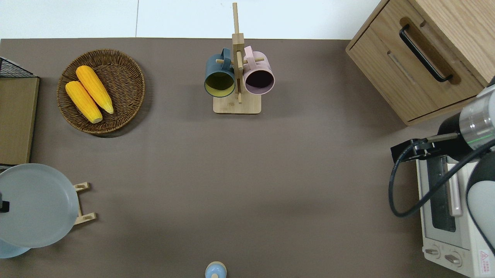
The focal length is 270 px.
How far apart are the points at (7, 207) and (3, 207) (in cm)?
0.9
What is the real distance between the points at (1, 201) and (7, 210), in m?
0.027
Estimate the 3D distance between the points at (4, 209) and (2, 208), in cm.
0.8
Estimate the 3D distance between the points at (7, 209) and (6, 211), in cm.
0.3
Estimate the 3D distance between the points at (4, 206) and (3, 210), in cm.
1.0
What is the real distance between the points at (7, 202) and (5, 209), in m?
0.012
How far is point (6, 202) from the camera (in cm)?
53.3
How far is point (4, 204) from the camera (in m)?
0.529
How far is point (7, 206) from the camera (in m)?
0.533
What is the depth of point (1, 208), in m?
0.527
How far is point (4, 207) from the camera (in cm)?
52.5
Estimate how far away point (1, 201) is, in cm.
52.3
